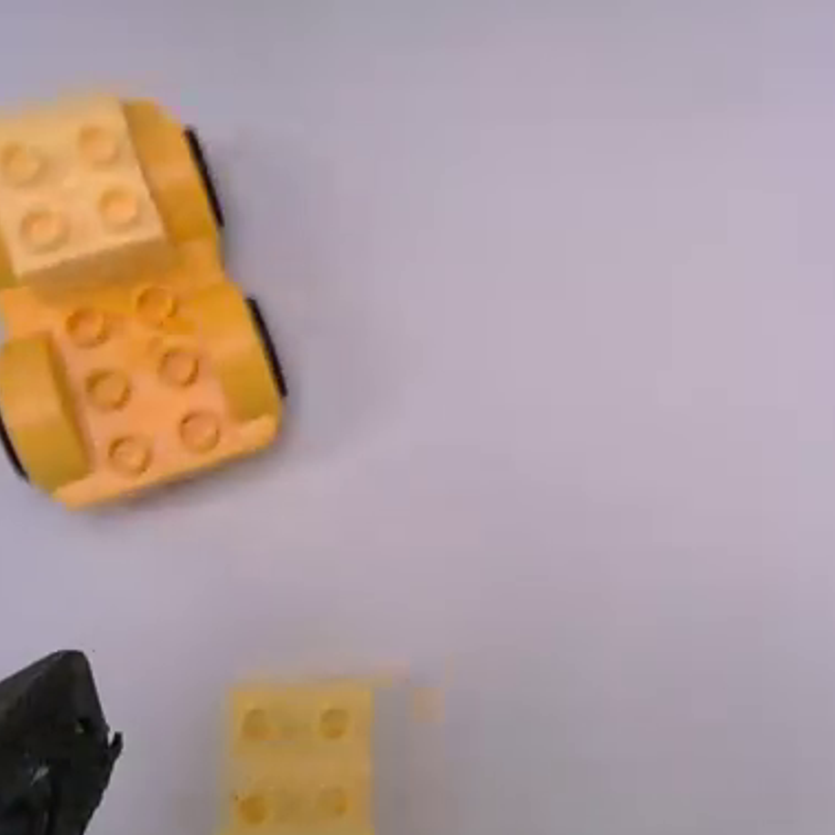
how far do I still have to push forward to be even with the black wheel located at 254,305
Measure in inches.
5.0
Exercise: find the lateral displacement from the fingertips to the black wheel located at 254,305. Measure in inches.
2.6 to the left
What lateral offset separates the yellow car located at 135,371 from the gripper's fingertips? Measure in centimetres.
8.8 to the left
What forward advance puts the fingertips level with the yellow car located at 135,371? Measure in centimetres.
10.7
